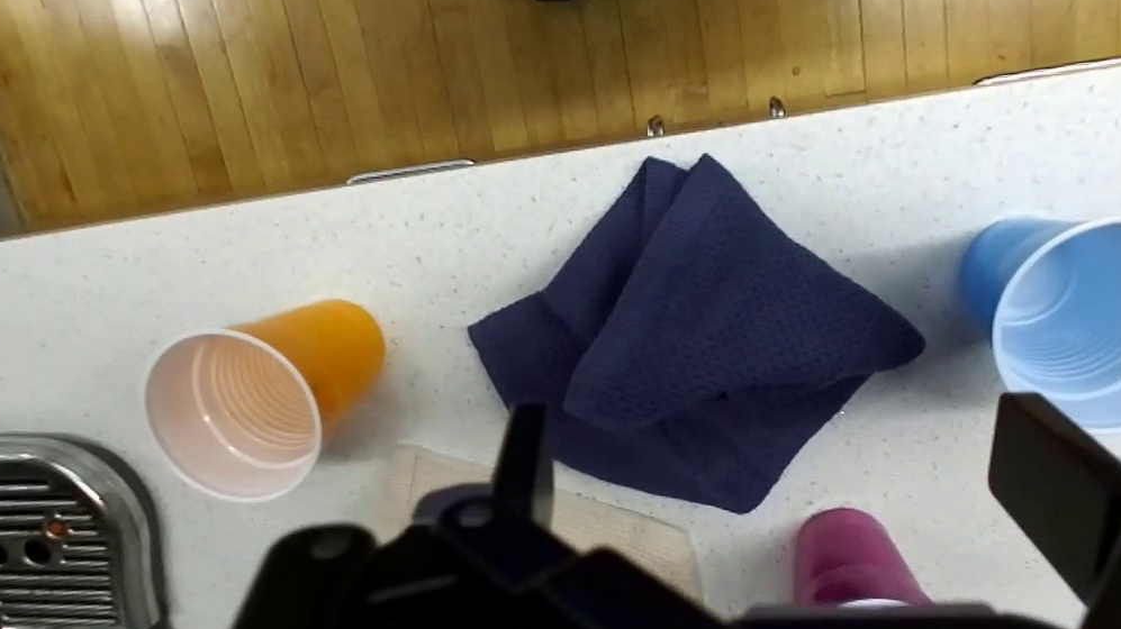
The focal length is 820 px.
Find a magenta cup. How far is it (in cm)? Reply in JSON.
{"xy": [855, 561], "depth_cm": 44.2}
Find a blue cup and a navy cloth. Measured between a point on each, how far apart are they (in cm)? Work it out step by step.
Blue cup: pixel (1111, 324), depth ≈ 39.8 cm
Navy cloth: pixel (714, 337), depth ≈ 41.8 cm
Difference in the image plane ≈ 18.9 cm
Depth difference = 41.8 − 39.8 = 2.0 cm
Total distance = √(difference in the image plane² + depth difference²) = √(18.9² + 2.0²) = 19.0 cm
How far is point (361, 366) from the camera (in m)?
0.469
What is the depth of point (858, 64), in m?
1.190
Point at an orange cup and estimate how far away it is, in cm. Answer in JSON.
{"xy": [264, 397], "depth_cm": 46.6}
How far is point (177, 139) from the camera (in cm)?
136.9
